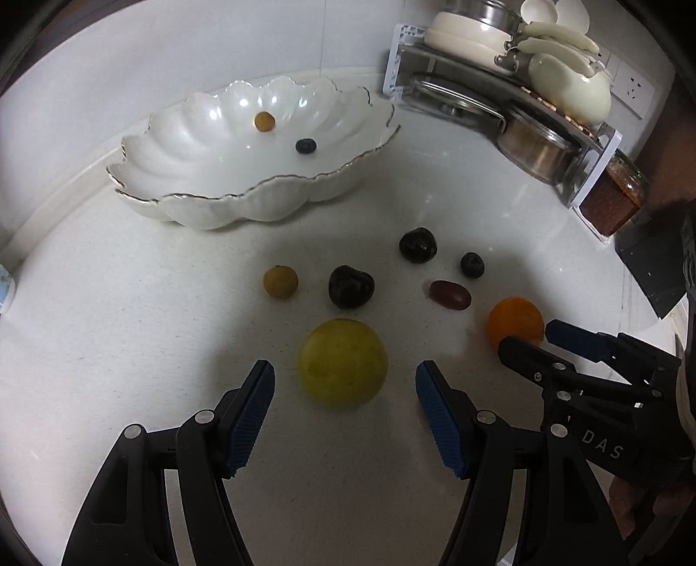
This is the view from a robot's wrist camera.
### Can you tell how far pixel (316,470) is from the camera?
12.6 cm

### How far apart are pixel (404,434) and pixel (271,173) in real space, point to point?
25.1 cm

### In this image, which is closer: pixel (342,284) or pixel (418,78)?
pixel (342,284)

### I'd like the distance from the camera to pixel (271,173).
24.0 cm

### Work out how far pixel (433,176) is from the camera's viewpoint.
27.7 cm

